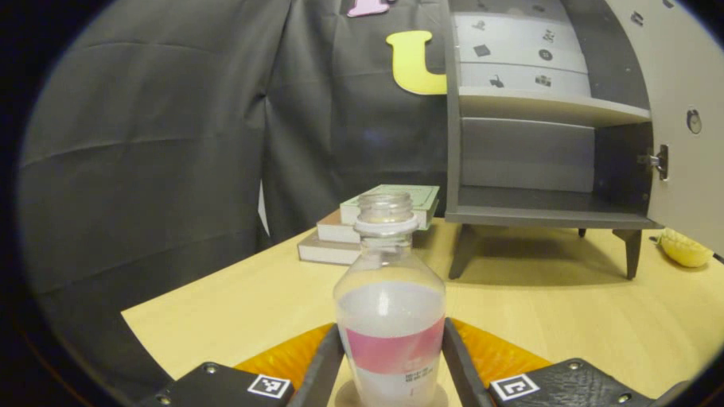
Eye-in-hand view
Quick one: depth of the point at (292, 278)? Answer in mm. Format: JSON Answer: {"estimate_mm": 435}
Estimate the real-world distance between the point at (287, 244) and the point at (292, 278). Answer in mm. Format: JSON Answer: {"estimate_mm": 189}
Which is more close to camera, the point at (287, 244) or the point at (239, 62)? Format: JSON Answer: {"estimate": "point at (287, 244)"}
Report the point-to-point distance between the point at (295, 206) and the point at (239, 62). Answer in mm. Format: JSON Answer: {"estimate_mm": 741}
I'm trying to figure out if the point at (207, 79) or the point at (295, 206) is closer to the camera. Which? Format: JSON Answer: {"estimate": "point at (207, 79)"}
